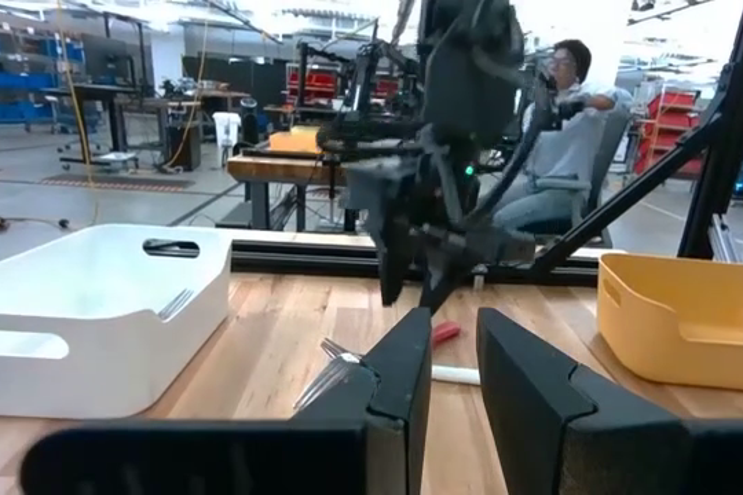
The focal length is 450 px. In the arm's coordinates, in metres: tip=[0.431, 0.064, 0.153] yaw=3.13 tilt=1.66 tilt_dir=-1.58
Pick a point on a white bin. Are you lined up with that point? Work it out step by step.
White bin: pixel (91, 279)
Where the gripper would land, going straight down: below the picture
Gap right in the picture ≈ -0.316 m
Gap up in the picture ≈ 0.299 m
Picture right, in the arm's axes = (cos(yaw), sin(yaw)) = (cos(3.13), sin(3.13)) = (-1.000, 0.012)
Picture up, in the arm's axes = (-sin(yaw), cos(yaw)) = (-0.012, -1.000)
Move = gap right * picture right + gap up * picture up = -0.316 * (-1.000, 0.012) + 0.299 * (-0.012, -1.000) = (0.312, -0.303) m
Target = tip + move = (0.431, 0.064) + (0.312, -0.303) = (0.743, -0.239) m
Length of the move = sqrt(0.312^2 + (-0.303)^2) = 0.435 m
Lined up (within 0.02 m)? 0.435 >= 0.02, so no
